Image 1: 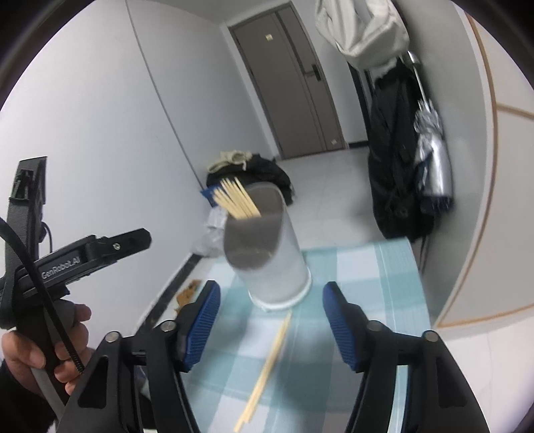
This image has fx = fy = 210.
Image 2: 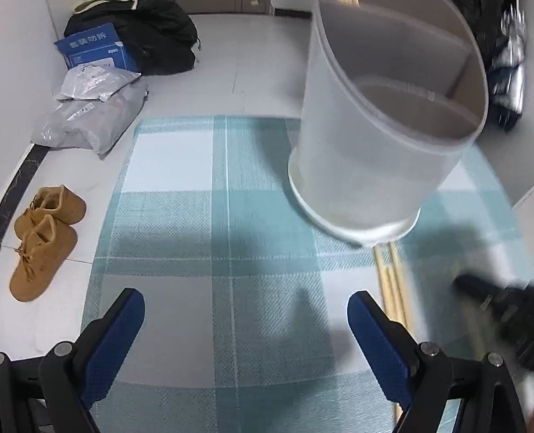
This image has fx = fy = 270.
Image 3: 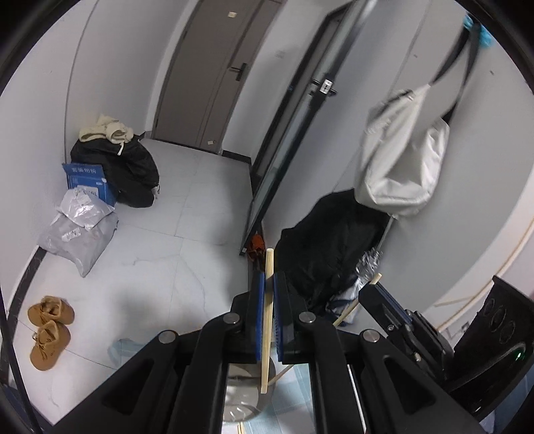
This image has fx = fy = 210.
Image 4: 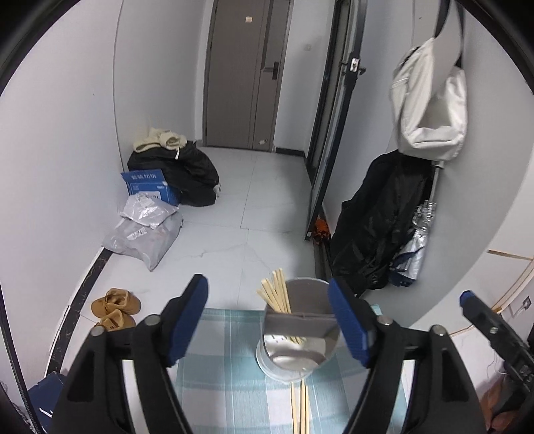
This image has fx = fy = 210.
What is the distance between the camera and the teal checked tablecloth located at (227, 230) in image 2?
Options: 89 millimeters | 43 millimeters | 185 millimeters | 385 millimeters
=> 185 millimeters
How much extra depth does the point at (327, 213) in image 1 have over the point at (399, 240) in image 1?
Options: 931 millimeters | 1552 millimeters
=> 931 millimeters
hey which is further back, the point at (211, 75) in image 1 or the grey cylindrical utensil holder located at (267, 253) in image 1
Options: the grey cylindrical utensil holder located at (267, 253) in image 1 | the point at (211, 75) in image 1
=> the point at (211, 75) in image 1
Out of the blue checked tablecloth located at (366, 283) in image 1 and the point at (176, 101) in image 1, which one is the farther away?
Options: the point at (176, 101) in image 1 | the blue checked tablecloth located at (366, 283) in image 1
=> the point at (176, 101) in image 1
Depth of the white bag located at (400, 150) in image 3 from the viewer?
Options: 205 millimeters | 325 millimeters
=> 325 millimeters
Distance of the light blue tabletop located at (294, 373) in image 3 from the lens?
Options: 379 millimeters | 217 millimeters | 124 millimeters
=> 379 millimeters
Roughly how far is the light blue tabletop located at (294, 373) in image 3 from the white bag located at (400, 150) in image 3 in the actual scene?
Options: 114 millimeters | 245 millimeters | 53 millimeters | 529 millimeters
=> 529 millimeters
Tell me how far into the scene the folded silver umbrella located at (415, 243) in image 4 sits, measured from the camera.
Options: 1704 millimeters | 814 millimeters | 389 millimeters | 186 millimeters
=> 389 millimeters
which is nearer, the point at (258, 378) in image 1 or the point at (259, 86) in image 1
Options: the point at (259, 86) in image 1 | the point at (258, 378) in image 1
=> the point at (258, 378) in image 1
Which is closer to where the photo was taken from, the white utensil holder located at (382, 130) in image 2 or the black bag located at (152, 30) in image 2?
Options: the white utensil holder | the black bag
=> the white utensil holder
